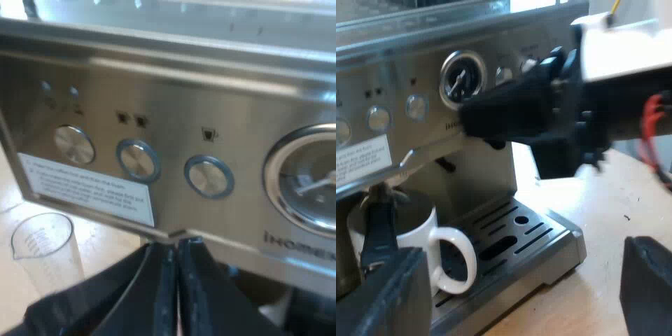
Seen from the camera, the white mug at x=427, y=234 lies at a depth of 39.5 centimeters.
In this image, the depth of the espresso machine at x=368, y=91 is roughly 28.1 centimeters.
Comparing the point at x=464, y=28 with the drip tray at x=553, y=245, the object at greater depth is the drip tray at x=553, y=245.
